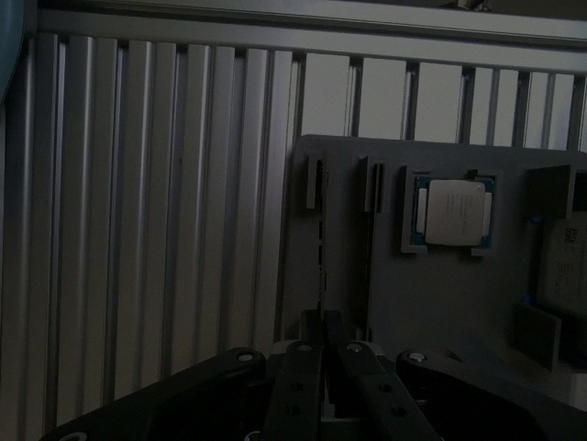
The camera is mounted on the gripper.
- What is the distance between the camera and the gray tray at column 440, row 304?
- 25.1 cm
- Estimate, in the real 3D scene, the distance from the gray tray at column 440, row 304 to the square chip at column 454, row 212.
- 6.6 cm
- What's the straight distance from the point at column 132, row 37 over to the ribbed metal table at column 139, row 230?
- 13.3 cm
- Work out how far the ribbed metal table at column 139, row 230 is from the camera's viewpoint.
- 25.3 cm
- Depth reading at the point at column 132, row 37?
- 24.7 cm
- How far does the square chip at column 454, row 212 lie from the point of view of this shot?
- 23.4 cm
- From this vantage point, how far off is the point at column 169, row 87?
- 24.9 cm
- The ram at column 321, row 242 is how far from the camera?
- 24.5 cm
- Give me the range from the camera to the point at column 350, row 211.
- 24.7 cm
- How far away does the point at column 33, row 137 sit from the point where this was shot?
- 24.9 cm
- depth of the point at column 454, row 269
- 25.0 cm
